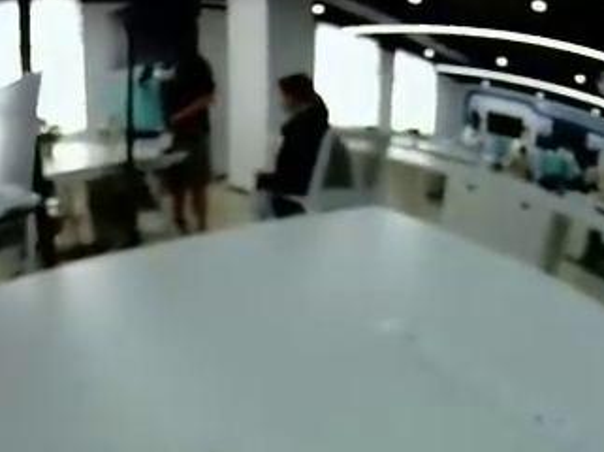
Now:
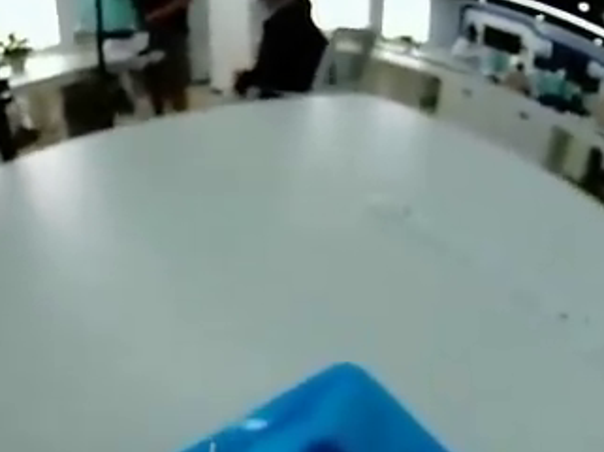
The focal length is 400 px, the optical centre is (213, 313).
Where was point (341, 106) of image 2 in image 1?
[353, 223]
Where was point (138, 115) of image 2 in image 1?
[162, 215]
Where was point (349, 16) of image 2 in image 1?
[359, 109]
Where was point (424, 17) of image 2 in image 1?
[431, 108]
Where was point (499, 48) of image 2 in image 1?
[502, 133]
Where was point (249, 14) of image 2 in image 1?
[267, 112]
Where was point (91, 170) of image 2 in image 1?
[131, 288]
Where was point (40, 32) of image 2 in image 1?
[68, 118]
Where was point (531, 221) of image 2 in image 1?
[518, 331]
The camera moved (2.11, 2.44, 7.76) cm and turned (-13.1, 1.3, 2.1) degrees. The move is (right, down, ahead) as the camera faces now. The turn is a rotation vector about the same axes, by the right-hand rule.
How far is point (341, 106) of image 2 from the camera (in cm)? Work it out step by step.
Match in image 1: (353, 223)
Lens distortion: too large to triangulate
Depth ≈ 75.5 cm
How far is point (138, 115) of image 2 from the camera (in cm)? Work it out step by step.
Match in image 1: (162, 215)
Lens distortion: too large to triangulate
Depth ≈ 206.6 cm
